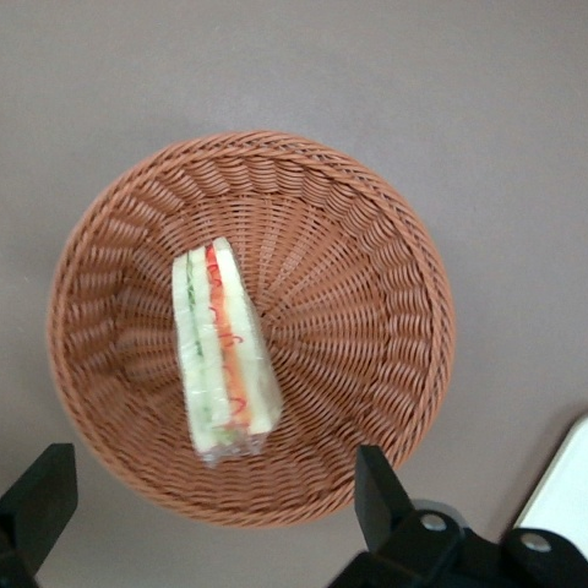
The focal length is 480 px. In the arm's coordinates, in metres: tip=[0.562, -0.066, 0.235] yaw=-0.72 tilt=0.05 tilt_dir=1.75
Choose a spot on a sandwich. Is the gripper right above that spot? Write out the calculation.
Sandwich: at (223, 355)
Spot straight below the gripper: (242, 355)
Error right in the picture: about -0.011 m
Error up in the picture: about -0.001 m
Picture right, in the arm's axes = (cos(yaw), sin(yaw)) = (cos(-0.72), sin(-0.72)) = (0.752, -0.659)
Picture up, in the arm's axes = (-sin(yaw), cos(yaw)) = (0.659, 0.752)
Move = error right * picture right + error up * picture up = -0.011 * (0.752, -0.659) + (-0.001) * (0.659, 0.752) = (-0.009, 0.006) m
New position = tip + move = (0.562, -0.066) + (-0.009, 0.006) = (0.553, -0.060) m
Distance to move = sqrt((-0.009)^2 + 0.006^2) = 0.011 m
Lined up (within 0.02 m)? 0.011 < 0.02, so yes
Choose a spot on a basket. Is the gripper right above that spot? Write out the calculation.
Basket: at (374, 306)
Spot straight below the gripper: (242, 355)
Error right in the picture: about 0.100 m
Error up in the picture: about 0.016 m
Picture right, in the arm's axes = (cos(yaw), sin(yaw)) = (cos(-0.72), sin(-0.72)) = (0.752, -0.659)
Picture up, in the arm's axes = (-sin(yaw), cos(yaw)) = (0.659, 0.752)
Move = error right * picture right + error up * picture up = 0.100 * (0.752, -0.659) + 0.016 * (0.659, 0.752) = (0.086, -0.054) m
New position = tip + move = (0.562, -0.066) + (0.086, -0.054) = (0.648, -0.120) m
Distance to move = sqrt(0.086^2 + (-0.054)^2) = 0.102 m
Lined up (within 0.02 m)? 0.102 >= 0.02, so no
